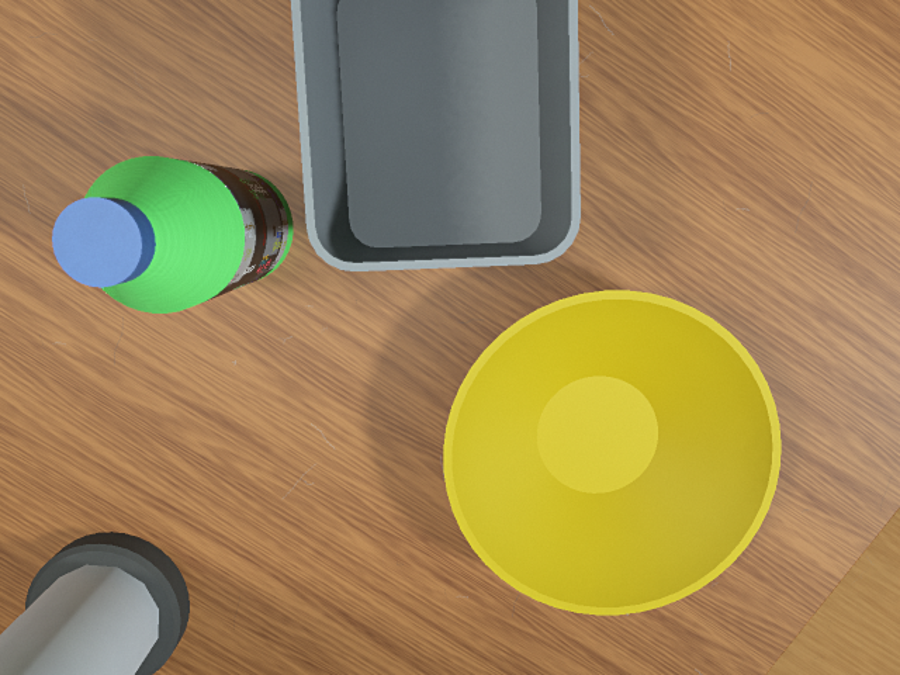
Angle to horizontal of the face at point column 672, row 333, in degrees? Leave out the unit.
42
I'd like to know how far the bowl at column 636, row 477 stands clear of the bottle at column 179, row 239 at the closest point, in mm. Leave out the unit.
115
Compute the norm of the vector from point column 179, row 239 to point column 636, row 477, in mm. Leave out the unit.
293
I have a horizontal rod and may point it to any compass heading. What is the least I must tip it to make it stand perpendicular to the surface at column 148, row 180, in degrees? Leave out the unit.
27
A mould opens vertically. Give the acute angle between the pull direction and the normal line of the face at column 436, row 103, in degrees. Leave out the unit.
0
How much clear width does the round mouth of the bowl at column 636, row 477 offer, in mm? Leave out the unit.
168
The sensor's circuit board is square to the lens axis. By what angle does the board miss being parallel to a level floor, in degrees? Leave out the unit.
9
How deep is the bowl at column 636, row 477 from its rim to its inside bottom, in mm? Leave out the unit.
42
